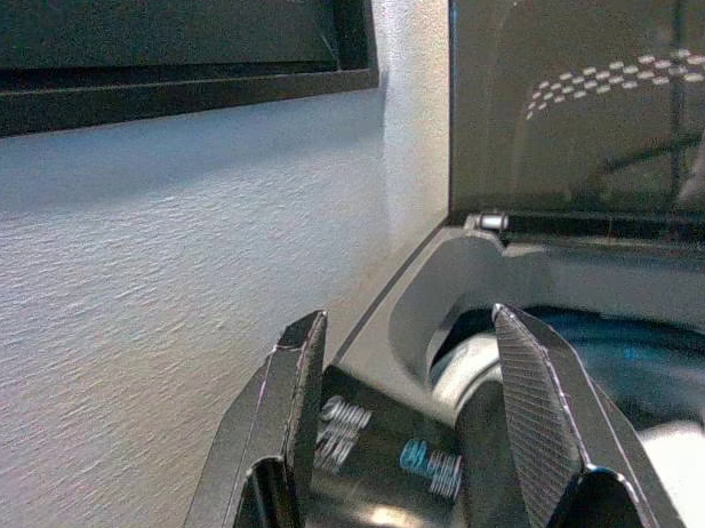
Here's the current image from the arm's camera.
how far the spot at pixel <265, 280> from the white wall at pixel <155, 278> 0.135 m
Estimate the camera's range to the spot at pixel <653, 39>. 0.389 m
What's the spatial distance between the spot at pixel <257, 94> and the spot at pixel <653, 39>? 0.346 m
Of the white wall at pixel <155, 278> and the spot at pixel <229, 514>, which one is farther from the camera? The white wall at pixel <155, 278>
What's the additional depth of the spot at pixel <257, 94> compared with the spot at pixel <101, 511>? 0.081 m
